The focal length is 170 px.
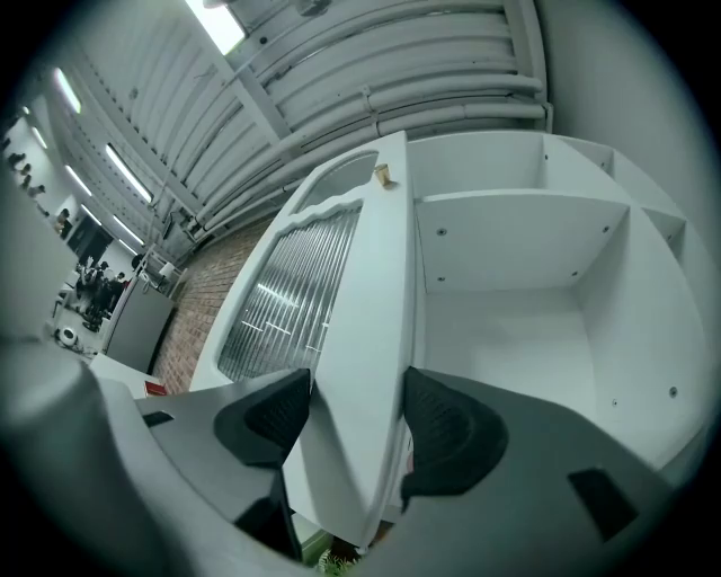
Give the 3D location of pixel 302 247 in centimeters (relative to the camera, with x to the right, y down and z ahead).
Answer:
(-8.3, -5.7, 24.3)

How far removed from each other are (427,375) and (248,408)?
8.1 centimetres

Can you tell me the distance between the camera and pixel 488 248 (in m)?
0.240

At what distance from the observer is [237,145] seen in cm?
115.2

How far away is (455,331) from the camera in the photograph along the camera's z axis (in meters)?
0.323

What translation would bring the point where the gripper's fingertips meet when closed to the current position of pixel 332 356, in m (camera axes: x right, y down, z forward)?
(-0.011, -0.004, 0.004)

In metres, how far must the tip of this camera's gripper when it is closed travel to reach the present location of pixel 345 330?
0.024

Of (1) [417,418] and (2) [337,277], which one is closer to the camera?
(1) [417,418]

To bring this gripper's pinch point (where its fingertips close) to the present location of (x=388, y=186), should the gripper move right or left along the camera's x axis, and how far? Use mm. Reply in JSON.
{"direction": "right", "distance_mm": 38}

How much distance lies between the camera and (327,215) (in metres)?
0.256

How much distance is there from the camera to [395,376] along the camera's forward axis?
95mm

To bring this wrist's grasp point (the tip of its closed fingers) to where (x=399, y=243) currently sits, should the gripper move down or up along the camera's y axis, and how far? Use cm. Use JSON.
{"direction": "up", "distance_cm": 8.5}

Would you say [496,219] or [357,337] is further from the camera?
[496,219]

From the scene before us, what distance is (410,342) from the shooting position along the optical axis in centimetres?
10.8

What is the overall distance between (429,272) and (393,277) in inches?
9.36

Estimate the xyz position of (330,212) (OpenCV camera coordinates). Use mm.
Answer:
(-44, -115, 253)

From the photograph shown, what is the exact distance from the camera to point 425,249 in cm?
27.8

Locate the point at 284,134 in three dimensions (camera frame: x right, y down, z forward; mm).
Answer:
(-600, -1224, 1045)

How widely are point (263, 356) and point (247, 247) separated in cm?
136.7

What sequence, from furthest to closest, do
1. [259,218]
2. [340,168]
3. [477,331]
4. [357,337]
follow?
1. [259,218]
2. [340,168]
3. [477,331]
4. [357,337]

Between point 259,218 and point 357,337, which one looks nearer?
point 357,337

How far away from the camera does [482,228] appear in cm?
21.4

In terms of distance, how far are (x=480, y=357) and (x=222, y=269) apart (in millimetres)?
1693

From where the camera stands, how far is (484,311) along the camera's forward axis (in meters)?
0.316

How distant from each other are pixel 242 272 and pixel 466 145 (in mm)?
606

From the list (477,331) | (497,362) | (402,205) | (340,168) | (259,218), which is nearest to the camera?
(402,205)

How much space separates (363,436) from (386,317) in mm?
77
